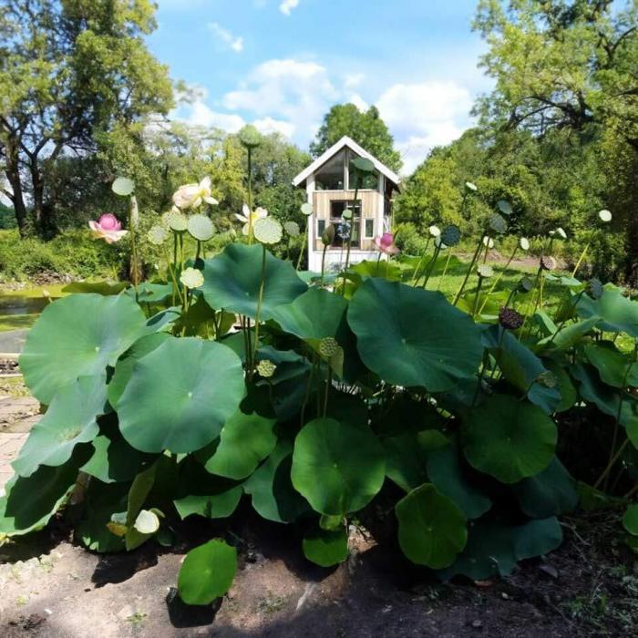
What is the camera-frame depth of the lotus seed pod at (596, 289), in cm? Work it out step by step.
Opposite edges: (595, 278), (595, 298)
True size parallel to the image plane ≈ 5.7 cm
Size in the image = 298 - 278 = 20 px
Focal length ≈ 520 px
Depth = focal length × true size / size in the image = 520 × 5.7 / 20 = 148.2 cm
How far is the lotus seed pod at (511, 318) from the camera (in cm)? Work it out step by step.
Opposite edges: (498, 318), (524, 318)
True size parallel to the image plane ≈ 6.1 cm
Size in the image = 524 - 498 = 26 px
Depth = focal length × true size / size in the image = 520 × 6.1 / 26 = 122.0 cm
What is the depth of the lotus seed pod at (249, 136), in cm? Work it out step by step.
Opposite edges: (238, 135), (261, 135)
True size parallel to the image plane ≈ 5.6 cm
Size in the image = 261 - 238 = 23 px
Depth = focal length × true size / size in the image = 520 × 5.6 / 23 = 126.6 cm
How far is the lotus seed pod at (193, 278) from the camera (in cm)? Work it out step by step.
Opposite edges: (179, 278), (204, 278)
True size parallel to the image plane ≈ 5.8 cm
Size in the image = 204 - 179 = 25 px
Depth = focal length × true size / size in the image = 520 × 5.8 / 25 = 120.6 cm
